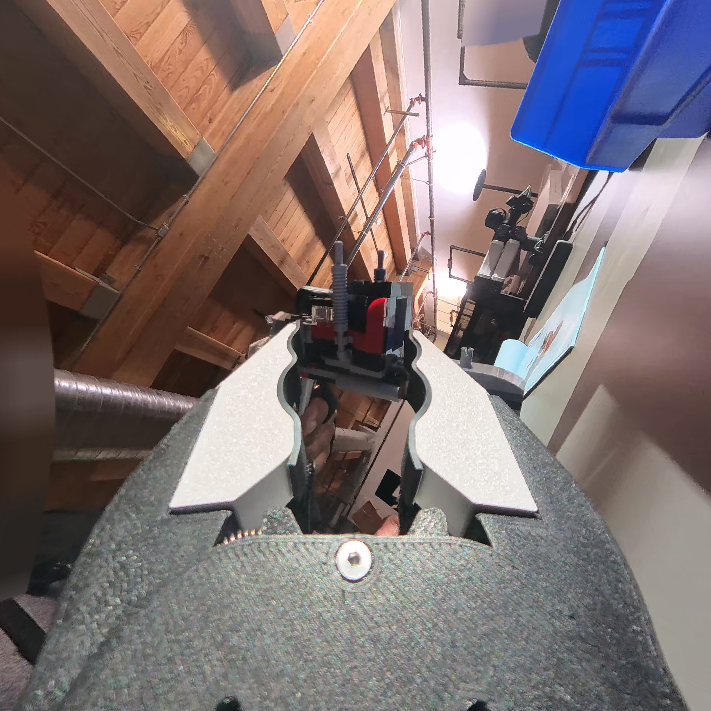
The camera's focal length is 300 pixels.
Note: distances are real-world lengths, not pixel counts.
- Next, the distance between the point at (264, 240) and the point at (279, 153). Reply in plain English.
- Going straight from the point at (264, 240) to the point at (279, 153) covers 2.8 feet.
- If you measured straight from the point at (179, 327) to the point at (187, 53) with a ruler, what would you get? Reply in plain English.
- The segment joining the point at (179, 327) and the point at (187, 53) has a length of 6.2 feet.
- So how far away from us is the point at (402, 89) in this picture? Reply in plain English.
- From the look of it, the point at (402, 89) is 12.1 feet from the camera.
